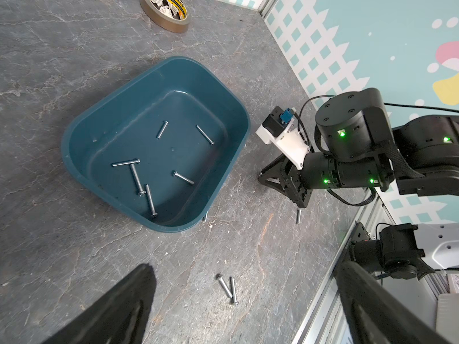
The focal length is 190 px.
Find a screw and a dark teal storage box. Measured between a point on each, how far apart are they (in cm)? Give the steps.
Screw: pixel (219, 276), depth ≈ 28.0 cm
Dark teal storage box: pixel (177, 92), depth ≈ 34.6 cm
Difference across the image ≈ 28.9 cm
Depth difference = 34.6 - 28.0 = 6.6 cm
Total distance = sqrt(difference across the image^2 + depth difference^2) = sqrt(28.9^2 + 6.6^2) = 29.6 cm
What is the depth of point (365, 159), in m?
0.240
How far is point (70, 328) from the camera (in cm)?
5.9
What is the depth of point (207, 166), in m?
0.330
